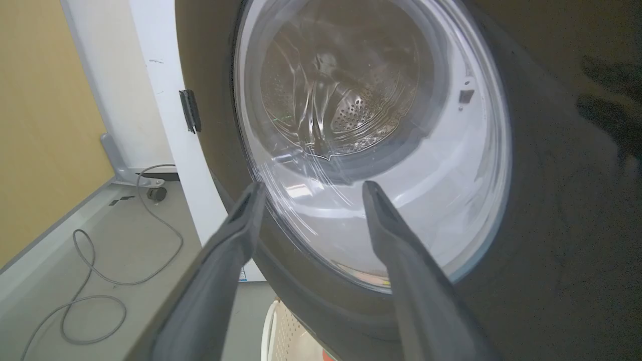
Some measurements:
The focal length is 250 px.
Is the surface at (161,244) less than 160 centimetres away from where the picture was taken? Yes.
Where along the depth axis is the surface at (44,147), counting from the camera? The camera is 68.7 centimetres from the surface at (44,147).
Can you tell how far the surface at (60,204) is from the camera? The surface at (60,204) sits about 74.3 centimetres away.
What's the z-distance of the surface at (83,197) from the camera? Depth: 81.7 centimetres.
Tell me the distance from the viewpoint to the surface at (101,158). 88.4 centimetres or so.
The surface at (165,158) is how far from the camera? I'd estimate 100.8 centimetres.
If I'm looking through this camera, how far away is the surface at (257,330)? Maybe 53.8 centimetres.
